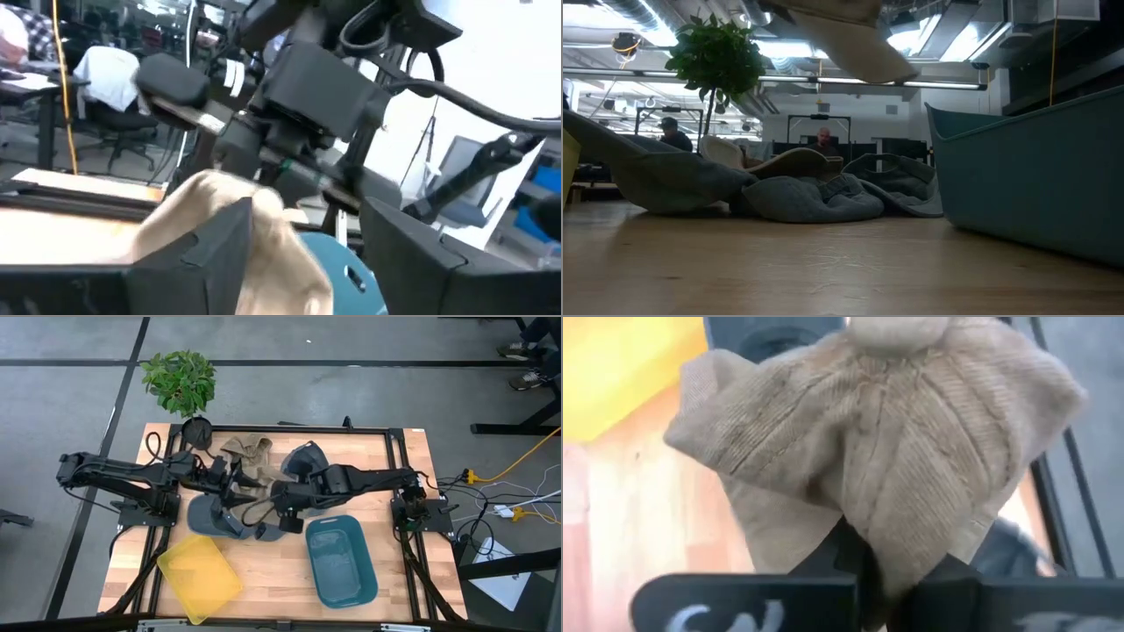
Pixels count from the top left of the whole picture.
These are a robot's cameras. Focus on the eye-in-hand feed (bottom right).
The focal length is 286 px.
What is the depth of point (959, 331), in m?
0.075
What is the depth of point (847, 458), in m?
0.083
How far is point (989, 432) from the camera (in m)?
0.073
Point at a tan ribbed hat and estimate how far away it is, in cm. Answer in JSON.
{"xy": [887, 432], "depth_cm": 7.6}
